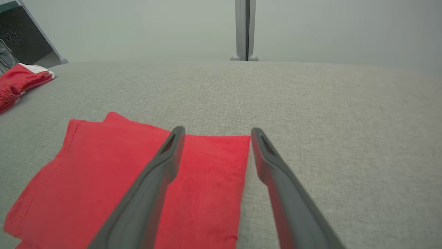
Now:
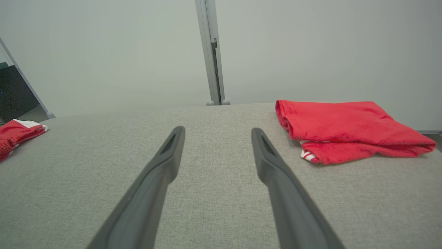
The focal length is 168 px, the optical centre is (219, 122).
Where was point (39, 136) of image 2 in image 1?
[46, 83]
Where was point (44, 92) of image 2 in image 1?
[54, 35]
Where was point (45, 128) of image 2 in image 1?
[52, 75]
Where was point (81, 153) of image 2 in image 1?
[89, 107]
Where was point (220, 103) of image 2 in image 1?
[247, 58]
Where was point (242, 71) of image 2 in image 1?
[280, 19]
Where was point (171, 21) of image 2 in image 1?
out of view
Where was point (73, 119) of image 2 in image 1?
[82, 66]
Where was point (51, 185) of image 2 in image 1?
[56, 143]
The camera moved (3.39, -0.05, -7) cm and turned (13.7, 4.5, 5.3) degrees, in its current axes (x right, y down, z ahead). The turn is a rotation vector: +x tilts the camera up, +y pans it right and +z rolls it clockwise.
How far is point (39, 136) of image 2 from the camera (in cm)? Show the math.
Match in image 1: (46, 83)
Lens distortion: too large to triangulate
Estimated depth ≈ 43.6 cm
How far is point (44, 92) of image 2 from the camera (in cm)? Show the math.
Match in image 1: (54, 35)
Lens distortion: too large to triangulate
Estimated depth ≈ 86.1 cm
